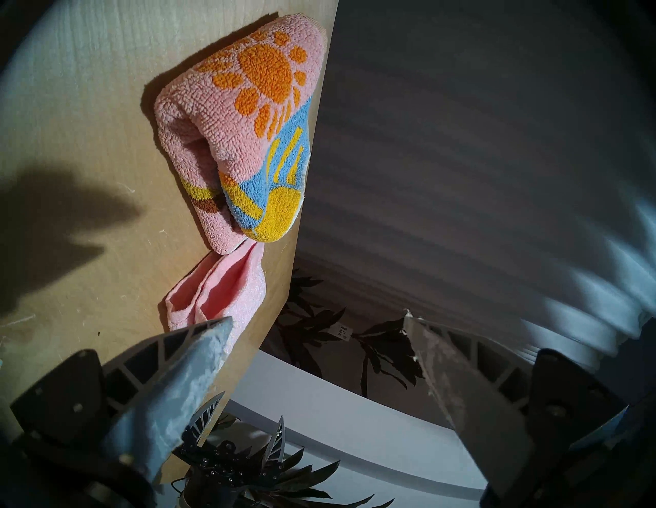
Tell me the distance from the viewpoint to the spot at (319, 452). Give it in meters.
0.984 m

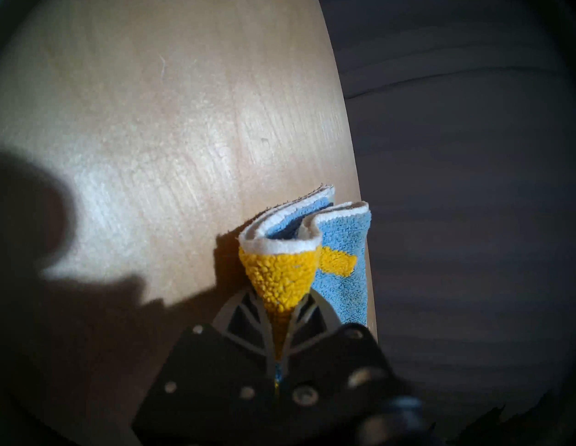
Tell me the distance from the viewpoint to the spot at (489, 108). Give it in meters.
0.538 m

